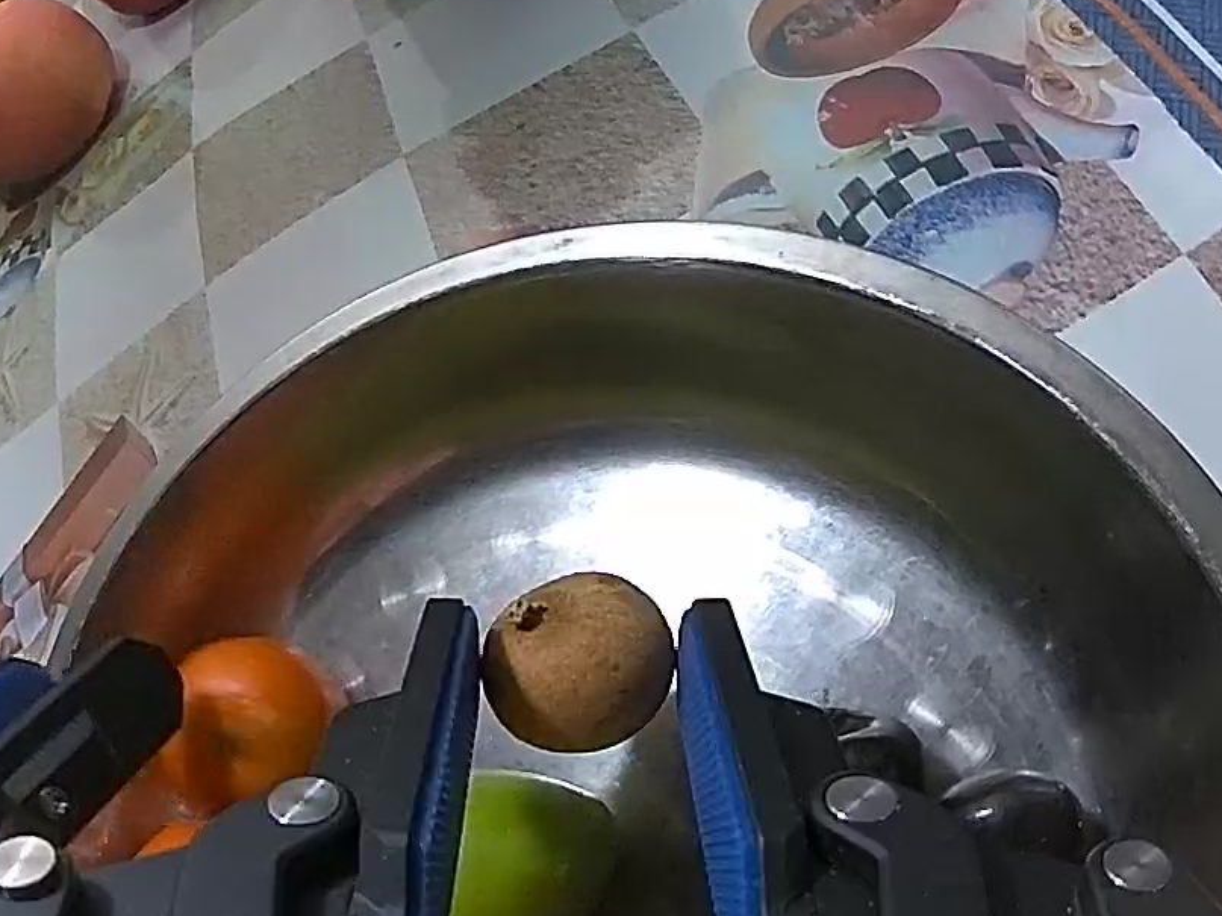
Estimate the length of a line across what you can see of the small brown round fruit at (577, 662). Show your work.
Real size ≈ 2.4 cm
Endpoints: (557, 579), (599, 748)
Size in the image = √((599 − 557)² + (748 − 579)²) = 174 px
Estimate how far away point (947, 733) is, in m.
0.131
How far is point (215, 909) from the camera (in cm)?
6.1
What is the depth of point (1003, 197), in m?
0.162
